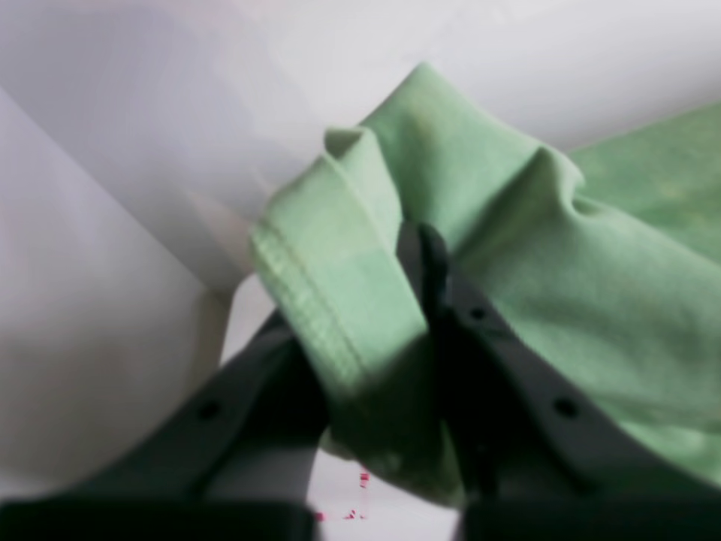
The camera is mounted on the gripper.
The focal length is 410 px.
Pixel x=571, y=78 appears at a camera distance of 17.5 inches.
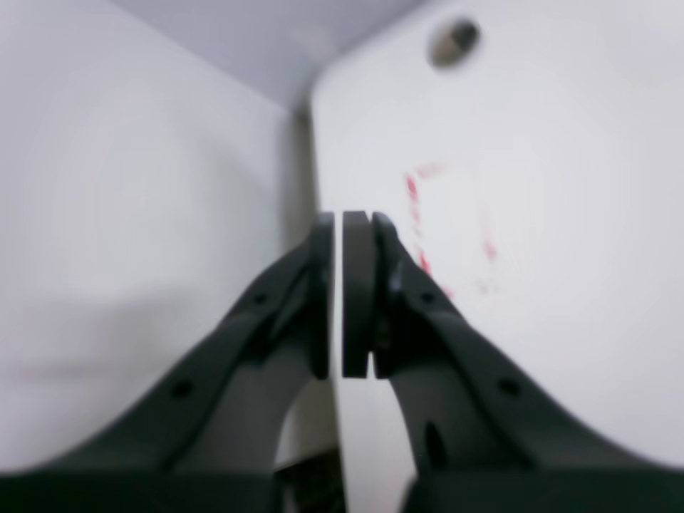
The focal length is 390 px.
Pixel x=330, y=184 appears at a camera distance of 21.5 inches.
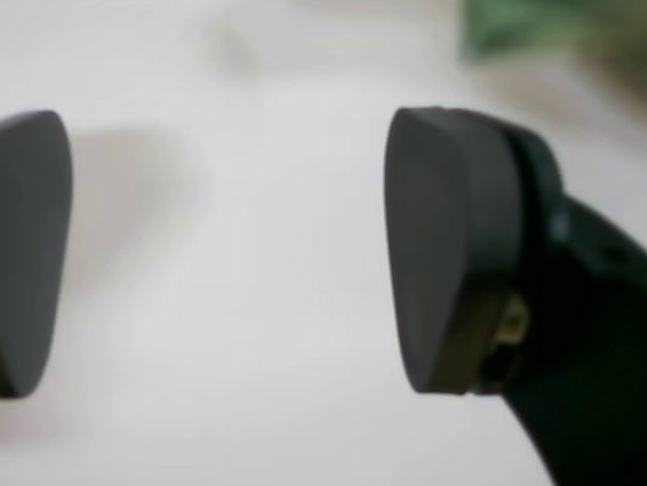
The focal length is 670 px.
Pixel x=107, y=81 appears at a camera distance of 6.6 inches.
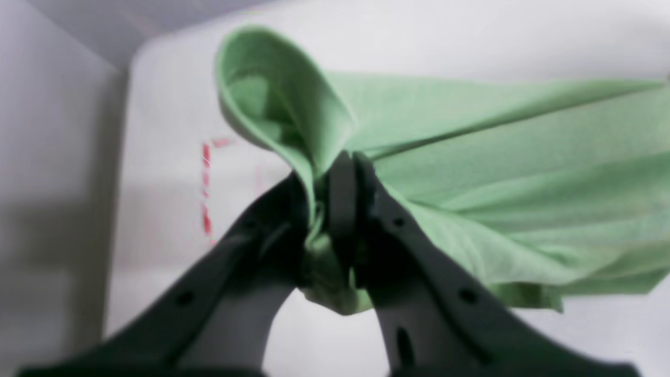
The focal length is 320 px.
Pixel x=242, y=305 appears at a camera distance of 2.9 inches.
